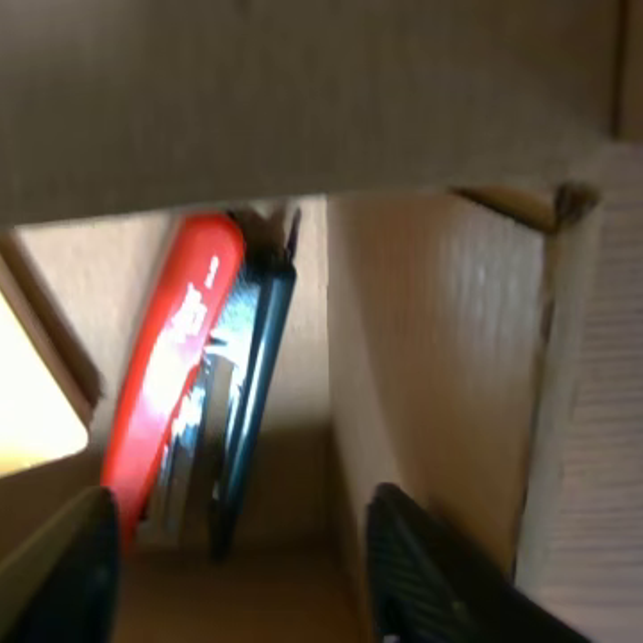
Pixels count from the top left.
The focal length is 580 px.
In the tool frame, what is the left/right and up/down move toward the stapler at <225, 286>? You'd move 0.3 centimeters left and 2.3 centimeters up.
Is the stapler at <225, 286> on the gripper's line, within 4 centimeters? yes
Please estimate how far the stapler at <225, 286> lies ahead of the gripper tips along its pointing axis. I'd say 5.0 centimeters.
